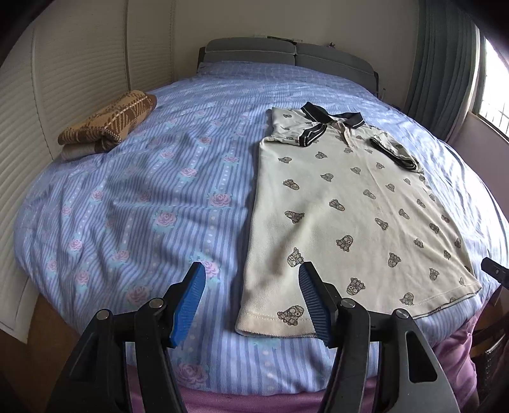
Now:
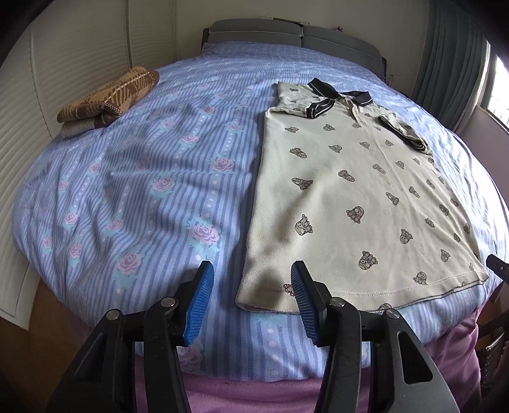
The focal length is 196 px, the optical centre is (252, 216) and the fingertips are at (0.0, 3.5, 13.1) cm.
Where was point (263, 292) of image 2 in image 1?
[259, 320]
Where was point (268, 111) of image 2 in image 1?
[262, 142]
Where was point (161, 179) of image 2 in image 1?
[163, 213]
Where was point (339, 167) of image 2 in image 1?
[330, 196]
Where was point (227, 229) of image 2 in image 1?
[226, 263]
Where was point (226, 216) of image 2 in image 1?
[225, 250]
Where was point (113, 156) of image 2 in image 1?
[114, 185]
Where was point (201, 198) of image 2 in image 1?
[201, 233]
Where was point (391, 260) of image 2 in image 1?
[378, 284]
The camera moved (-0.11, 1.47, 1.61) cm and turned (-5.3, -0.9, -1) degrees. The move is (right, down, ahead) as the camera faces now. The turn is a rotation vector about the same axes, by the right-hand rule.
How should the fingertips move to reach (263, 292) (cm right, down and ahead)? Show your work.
In image 1: (259, 320)
Lens distortion: too large to triangulate
Estimated depth ~ 11.7 cm
Right of the camera ~ 0.7 cm
Down from the camera ~ 4.9 cm
From the fingertips = (right, down, depth) - fingertips = (0.7, 4.9, 11.7) - (0.0, 3.5, 13.1) = (0.7, 1.4, -1.4) cm
If I closed now, would that point be between the fingertips? yes
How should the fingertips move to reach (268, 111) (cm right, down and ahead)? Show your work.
In image 1: (262, 142)
Lens distortion: too large to triangulate
Estimated depth ~ 27.0 cm
Right of the camera ~ 2.5 cm
Down from the camera ~ -16.0 cm
From the fingertips = (right, down, depth) - fingertips = (2.5, -16.0, 27.0) - (0.0, 3.5, 13.1) = (2.5, -19.5, 13.9) cm
If I closed now, would that point be between the fingertips? no
